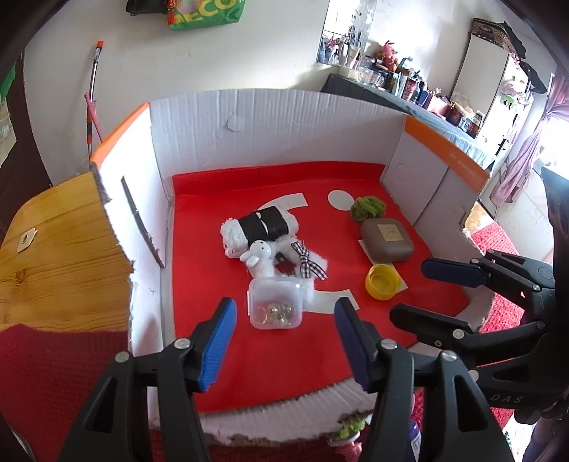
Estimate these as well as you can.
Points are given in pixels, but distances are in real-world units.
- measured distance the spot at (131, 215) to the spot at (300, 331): 5.3 inches.
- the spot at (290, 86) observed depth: 39.4 inches.
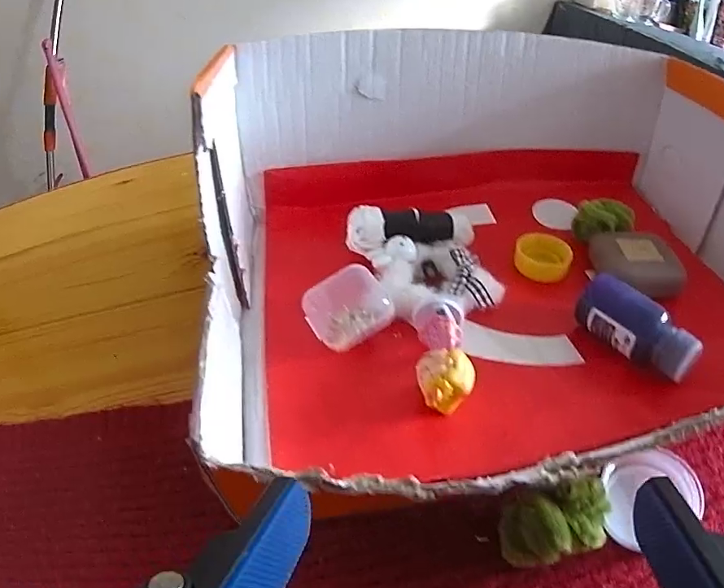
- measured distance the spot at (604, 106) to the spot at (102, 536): 14.2 inches.
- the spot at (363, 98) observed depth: 10.9 inches.
